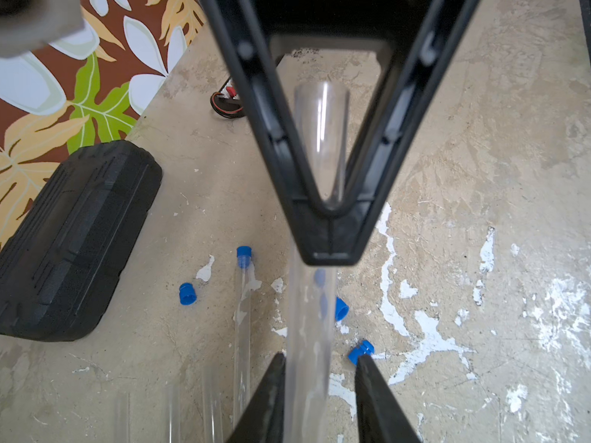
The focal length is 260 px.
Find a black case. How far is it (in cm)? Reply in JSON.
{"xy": [65, 244], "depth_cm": 29.2}
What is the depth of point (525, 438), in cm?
17.0
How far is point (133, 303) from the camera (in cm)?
31.3
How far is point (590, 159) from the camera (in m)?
0.236
